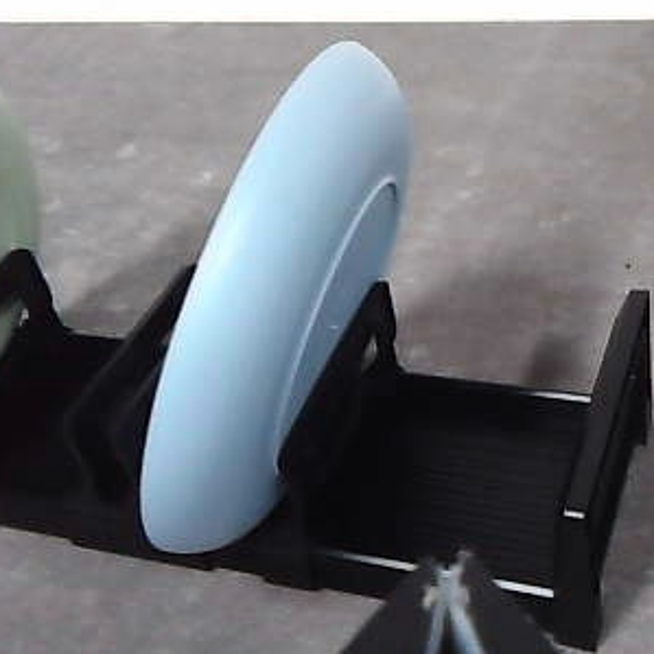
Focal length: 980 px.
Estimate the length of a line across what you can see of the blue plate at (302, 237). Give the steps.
True size ≈ 18.1 cm
Opposite edges: (160, 548), (383, 66)
Apparent size = √((383 − 160)² + (548 − 66)²) = 531 px
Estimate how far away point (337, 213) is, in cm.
30.5
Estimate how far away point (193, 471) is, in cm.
30.6
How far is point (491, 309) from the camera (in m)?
0.515
